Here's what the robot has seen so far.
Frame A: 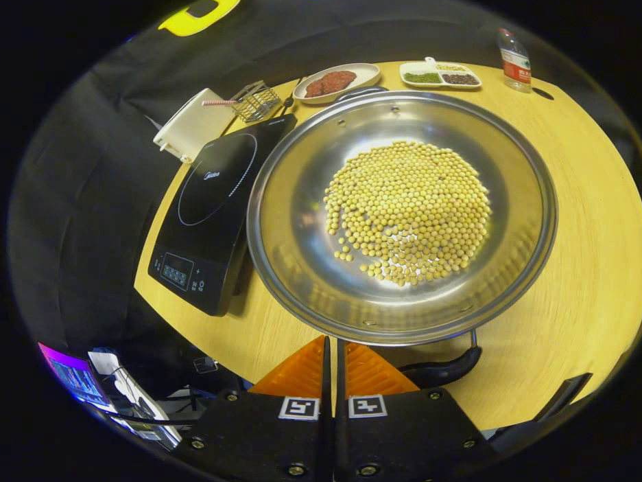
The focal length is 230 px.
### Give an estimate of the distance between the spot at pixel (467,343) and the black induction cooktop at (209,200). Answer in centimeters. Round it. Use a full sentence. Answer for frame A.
The real-world distance between the spot at pixel (467,343) and the black induction cooktop at (209,200) is approximately 39 centimeters.

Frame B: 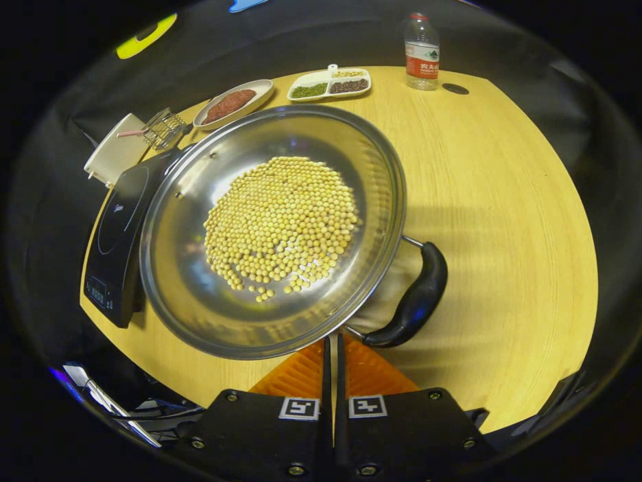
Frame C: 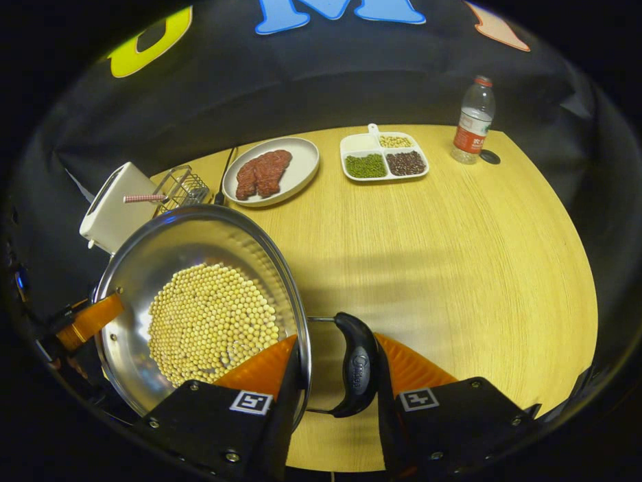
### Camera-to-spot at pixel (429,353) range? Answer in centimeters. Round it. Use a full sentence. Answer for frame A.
The spot at pixel (429,353) sits 16 centimeters from the camera.

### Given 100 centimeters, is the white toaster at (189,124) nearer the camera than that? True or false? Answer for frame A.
True.

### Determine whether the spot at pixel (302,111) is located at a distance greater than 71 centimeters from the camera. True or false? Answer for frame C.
False.

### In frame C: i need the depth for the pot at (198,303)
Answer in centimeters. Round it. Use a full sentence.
The z-distance from the camera to the pot at (198,303) is 20 centimeters.

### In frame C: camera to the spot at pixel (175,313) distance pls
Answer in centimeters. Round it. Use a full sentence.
The camera sees the spot at pixel (175,313) at a depth of 20 centimeters.

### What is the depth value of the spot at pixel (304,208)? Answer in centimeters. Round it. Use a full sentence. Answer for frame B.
Measured from the camera, the spot at pixel (304,208) is 22 centimeters away.

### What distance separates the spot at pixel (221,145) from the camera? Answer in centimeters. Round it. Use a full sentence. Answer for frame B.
The range from the camera to the spot at pixel (221,145) is 24 centimeters.

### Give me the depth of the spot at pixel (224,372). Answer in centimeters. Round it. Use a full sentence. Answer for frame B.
Along the camera's viewing axis, the spot at pixel (224,372) is 19 centimeters out.

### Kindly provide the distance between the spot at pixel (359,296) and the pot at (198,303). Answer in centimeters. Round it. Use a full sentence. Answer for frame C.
The Euclidean distance from the spot at pixel (359,296) to the pot at (198,303) measures 19 centimeters.

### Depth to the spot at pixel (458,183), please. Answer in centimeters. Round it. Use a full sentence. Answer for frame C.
Seen from the camera, the spot at pixel (458,183) lies at a depth of 33 centimeters.

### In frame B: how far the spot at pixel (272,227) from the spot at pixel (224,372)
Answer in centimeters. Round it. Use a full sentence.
The 3D distance between the spot at pixel (272,227) and the spot at pixel (224,372) comes to 20 centimeters.

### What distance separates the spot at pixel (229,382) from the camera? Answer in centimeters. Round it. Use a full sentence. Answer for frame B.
The distance between the lens and the spot at pixel (229,382) is 19 centimeters.

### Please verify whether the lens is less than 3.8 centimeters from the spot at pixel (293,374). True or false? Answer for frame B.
False.

